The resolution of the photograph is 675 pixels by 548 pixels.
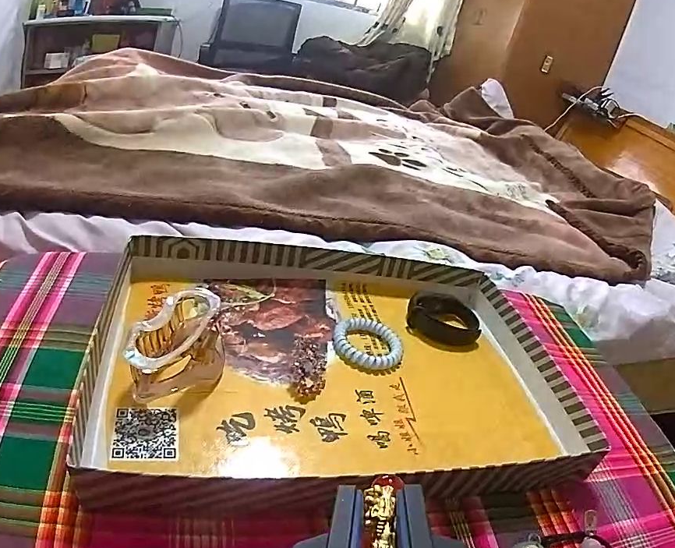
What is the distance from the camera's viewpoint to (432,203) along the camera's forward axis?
0.897 m

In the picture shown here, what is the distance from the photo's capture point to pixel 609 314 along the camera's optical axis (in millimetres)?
725

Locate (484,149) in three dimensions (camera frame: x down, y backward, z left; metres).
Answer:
(-0.463, -1.628, -0.509)

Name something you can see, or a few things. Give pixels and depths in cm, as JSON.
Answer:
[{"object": "shallow box tray", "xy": [311, 492], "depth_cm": 21.3}]

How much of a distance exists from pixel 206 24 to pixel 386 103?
4.018 feet

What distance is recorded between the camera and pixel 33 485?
195 mm

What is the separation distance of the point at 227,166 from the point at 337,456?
614 millimetres

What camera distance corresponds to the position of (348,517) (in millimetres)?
95

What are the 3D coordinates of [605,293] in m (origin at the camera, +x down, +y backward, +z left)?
(0.017, -0.757, -0.471)

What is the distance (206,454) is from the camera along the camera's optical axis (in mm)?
240

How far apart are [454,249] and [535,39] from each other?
67.09 inches

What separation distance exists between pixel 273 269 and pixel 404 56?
7.595 ft

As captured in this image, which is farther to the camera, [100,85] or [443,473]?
[100,85]

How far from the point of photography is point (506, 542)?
22.8 centimetres

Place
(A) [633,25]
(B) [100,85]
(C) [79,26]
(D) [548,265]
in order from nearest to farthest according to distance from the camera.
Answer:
(D) [548,265] → (B) [100,85] → (A) [633,25] → (C) [79,26]

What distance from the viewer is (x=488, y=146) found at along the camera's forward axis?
1.645 m

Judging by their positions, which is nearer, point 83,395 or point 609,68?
point 83,395

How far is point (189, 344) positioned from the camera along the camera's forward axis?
264 millimetres
